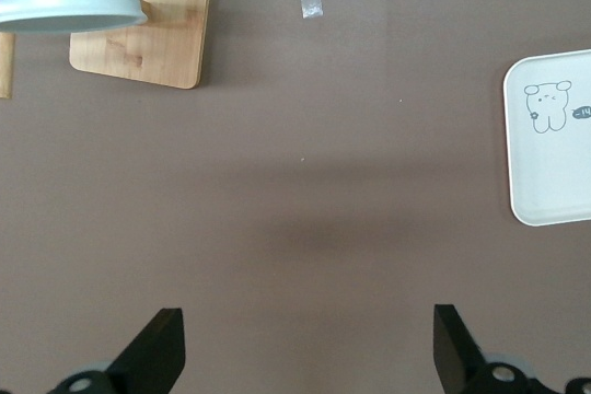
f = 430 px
[request] Compared with the jaws, is the wooden peg at column 4, row 38 on the left or the right?
[reply] Left
[request] fingertips to the wooden peg at column 4, row 38, forward component along the gripper's axis only?
[reply] 5.7 in
[request] Does the small pale scrap lie left or right of the jaws?
[reply] Left
[request] If we only count the gripper's forward direction, how far is the small pale scrap from the fingertips?
[reply] 14.7 in
